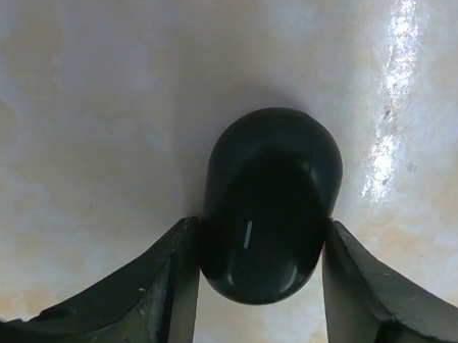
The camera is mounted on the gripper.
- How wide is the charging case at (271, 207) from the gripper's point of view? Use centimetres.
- approximately 3.7 cm
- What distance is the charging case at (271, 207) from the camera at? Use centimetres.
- approximately 12.4 cm
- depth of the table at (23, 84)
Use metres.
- approximately 0.122 m
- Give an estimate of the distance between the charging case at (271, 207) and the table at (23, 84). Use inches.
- approximately 3.0 in
